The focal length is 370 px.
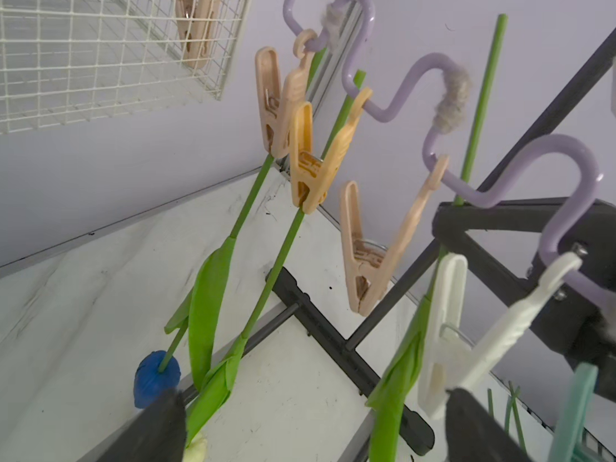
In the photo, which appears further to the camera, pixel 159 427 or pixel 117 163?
pixel 117 163

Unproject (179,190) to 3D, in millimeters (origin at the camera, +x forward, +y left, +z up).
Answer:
(643, 219, 66)

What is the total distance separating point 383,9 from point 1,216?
61.0 cm

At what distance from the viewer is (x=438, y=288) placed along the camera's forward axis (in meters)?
0.193

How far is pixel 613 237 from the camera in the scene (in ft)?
0.516

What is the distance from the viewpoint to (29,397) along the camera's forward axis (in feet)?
1.283

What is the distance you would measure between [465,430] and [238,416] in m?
0.421

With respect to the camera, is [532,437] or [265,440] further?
[532,437]

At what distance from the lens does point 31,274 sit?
18.15 inches

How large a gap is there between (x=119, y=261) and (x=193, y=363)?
303 mm

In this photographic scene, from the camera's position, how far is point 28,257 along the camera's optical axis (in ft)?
1.581

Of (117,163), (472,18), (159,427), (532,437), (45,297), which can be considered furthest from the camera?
(532,437)

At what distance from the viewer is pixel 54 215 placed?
0.478 metres

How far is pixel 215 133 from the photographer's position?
2.003 ft

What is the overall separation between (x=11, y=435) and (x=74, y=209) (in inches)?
9.48

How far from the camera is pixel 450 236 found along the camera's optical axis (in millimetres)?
193

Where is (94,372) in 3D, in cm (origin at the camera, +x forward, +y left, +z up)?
(42.7, 23.1, -14.1)
